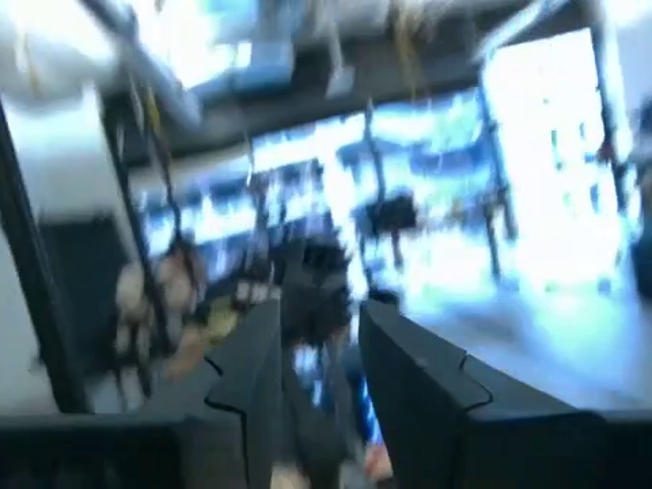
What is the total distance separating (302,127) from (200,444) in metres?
4.37

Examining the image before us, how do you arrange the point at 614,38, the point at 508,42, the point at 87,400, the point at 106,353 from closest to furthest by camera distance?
the point at 87,400, the point at 106,353, the point at 614,38, the point at 508,42

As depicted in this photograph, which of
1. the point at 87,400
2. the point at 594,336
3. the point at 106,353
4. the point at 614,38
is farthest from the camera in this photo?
the point at 614,38

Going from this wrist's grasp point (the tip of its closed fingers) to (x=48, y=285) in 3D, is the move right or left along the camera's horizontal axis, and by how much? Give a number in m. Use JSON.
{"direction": "left", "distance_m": 0.420}

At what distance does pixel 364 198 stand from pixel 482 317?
5.004 ft

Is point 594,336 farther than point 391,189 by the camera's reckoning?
No

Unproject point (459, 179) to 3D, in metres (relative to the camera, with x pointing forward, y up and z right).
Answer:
(4.320, 0.614, 1.261)

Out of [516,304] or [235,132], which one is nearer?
[516,304]

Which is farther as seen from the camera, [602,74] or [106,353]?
[602,74]

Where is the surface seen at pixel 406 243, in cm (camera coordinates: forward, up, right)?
(439.7, 0.6, 77.6)

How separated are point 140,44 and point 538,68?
132.17 inches

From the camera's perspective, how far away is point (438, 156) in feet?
14.14

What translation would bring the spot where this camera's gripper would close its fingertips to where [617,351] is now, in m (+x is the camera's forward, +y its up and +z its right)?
(2.578, -0.600, 1.678)

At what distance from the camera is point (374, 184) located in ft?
14.25

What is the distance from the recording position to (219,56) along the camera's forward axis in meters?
3.51

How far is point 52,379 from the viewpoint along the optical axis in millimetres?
656

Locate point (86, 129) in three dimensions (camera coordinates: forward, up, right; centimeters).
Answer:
(360.6, 98.3, -205.4)

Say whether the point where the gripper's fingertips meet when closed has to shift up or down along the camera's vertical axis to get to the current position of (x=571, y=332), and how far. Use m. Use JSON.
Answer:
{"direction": "down", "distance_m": 0.562}

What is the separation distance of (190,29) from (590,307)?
3.50 meters

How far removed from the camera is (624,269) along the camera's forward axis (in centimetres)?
371.5

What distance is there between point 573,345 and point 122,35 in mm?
3203

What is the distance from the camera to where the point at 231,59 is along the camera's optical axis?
363.3 centimetres

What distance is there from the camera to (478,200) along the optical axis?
4318 mm

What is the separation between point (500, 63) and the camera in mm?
4141

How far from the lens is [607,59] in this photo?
3.75 m

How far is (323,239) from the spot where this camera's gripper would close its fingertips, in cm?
41.4

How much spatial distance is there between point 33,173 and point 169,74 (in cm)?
163.2
